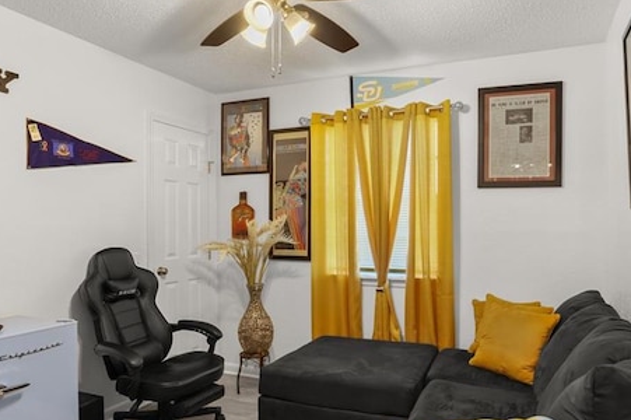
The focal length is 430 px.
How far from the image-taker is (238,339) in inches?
153

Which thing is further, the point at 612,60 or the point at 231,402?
the point at 231,402

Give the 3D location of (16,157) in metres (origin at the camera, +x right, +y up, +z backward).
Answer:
(-1.74, 0.30, -2.73)

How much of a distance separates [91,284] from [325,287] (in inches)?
65.9

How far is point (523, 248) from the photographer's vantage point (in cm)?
307

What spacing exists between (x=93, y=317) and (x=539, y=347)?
2.70m

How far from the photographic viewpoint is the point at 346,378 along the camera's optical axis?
2.45 metres

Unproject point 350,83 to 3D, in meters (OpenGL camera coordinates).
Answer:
(0.31, 1.05, -3.70)

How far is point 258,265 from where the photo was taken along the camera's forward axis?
12.5 ft

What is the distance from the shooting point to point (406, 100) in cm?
349

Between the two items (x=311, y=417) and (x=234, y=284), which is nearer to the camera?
(x=311, y=417)

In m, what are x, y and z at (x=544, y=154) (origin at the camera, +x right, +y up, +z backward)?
(1.65, 0.39, -3.03)

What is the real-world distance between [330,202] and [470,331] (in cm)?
152

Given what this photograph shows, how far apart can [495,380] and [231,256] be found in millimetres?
2563

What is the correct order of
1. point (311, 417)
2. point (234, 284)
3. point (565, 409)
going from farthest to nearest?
1. point (234, 284)
2. point (311, 417)
3. point (565, 409)

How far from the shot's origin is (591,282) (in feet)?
9.42

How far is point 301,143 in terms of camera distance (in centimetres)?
388

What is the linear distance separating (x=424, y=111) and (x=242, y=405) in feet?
8.75

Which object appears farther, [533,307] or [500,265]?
[500,265]

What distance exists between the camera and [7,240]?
2.66 m

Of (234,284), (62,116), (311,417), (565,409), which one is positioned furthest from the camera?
(234,284)

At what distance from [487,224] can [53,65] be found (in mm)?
3133

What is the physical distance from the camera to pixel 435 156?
130 inches
